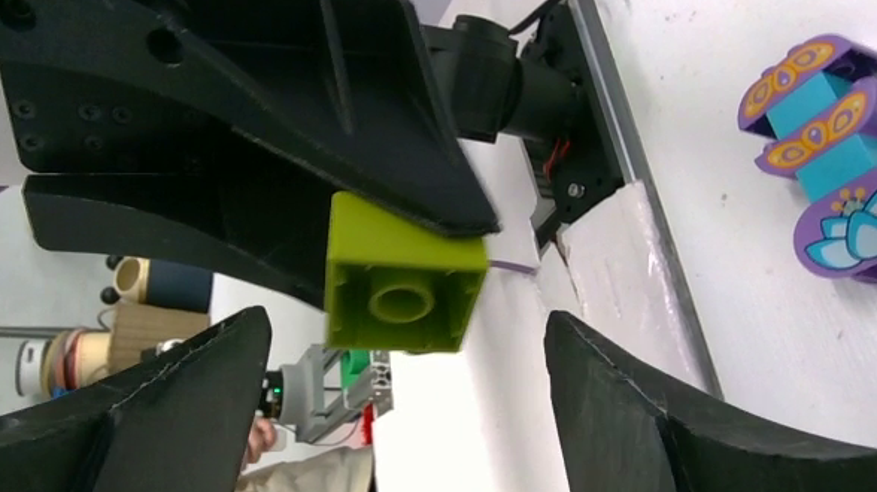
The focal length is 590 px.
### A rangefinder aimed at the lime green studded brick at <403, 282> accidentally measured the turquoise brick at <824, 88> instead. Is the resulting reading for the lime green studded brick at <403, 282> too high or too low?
too high

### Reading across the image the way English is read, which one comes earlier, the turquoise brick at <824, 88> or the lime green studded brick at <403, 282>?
the lime green studded brick

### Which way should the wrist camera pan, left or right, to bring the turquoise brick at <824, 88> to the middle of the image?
right

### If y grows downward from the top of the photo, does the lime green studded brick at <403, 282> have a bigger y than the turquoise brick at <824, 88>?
yes

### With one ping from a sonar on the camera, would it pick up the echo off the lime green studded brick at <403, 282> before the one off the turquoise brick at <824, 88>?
yes

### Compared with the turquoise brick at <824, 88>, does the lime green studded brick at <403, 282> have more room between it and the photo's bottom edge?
no

